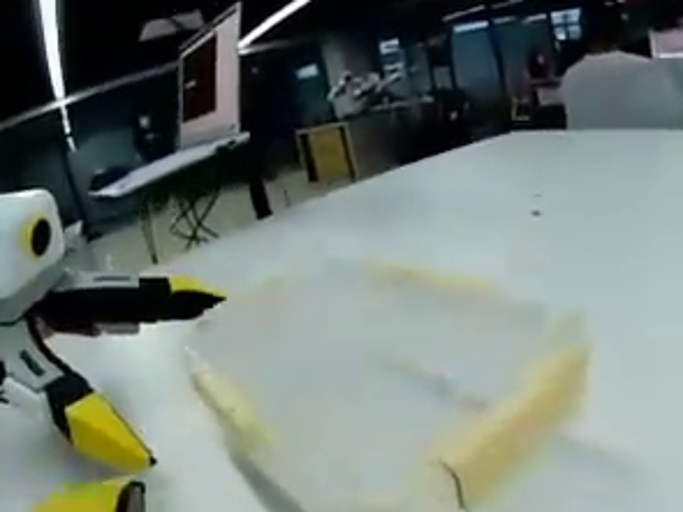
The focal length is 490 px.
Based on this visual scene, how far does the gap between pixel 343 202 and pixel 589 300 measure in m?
0.55

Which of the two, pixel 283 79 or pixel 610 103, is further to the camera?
pixel 283 79

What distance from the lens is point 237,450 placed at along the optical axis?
9.90 inches

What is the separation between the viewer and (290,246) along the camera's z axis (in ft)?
2.08

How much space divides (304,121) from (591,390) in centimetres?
577.1

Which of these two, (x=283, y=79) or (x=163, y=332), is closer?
(x=163, y=332)

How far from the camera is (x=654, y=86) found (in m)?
1.14

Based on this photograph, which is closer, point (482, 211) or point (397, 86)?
point (482, 211)

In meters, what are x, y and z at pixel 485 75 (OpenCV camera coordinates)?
(1.526, -2.016, 4.978)

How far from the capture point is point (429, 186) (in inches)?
30.43

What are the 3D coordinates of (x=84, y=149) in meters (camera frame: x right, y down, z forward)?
(-3.019, -1.238, 5.045)

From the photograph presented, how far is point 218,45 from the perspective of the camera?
86.4 cm

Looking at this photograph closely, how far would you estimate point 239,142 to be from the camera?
2.699 ft

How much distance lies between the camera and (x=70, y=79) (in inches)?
192.13

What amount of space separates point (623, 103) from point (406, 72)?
446.1 centimetres

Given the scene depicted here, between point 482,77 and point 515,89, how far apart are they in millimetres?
390

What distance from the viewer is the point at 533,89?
474.0 cm
